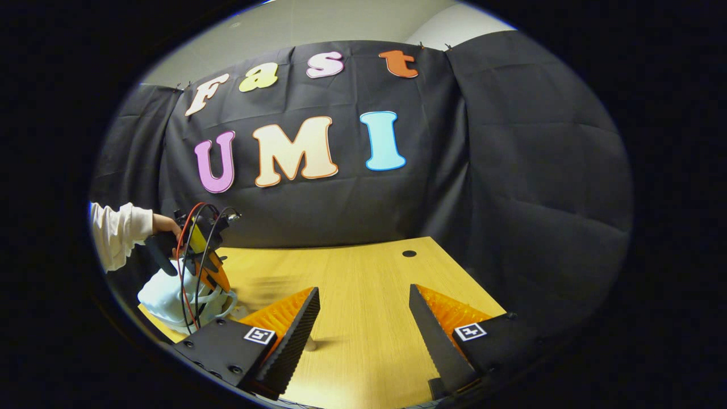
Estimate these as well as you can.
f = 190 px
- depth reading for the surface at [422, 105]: 72.7 cm
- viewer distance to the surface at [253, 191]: 72.9 cm
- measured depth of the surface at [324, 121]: 72.9 cm
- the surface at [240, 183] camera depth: 71.4 cm
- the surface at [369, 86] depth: 71.3 cm
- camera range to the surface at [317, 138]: 73.3 cm
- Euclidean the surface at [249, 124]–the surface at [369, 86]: 63.4 cm
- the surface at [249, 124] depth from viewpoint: 68.5 cm
